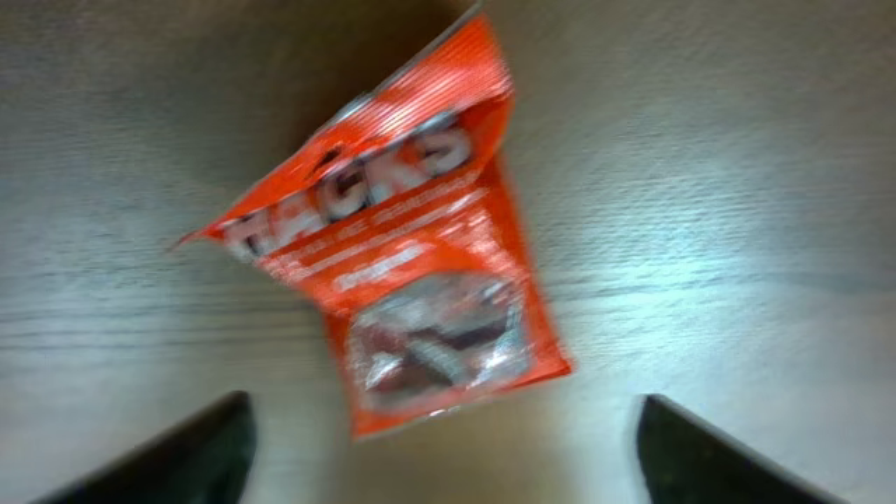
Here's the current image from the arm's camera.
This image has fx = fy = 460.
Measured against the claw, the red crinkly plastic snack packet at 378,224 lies left.
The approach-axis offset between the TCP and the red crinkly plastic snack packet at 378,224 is 65 millimetres.
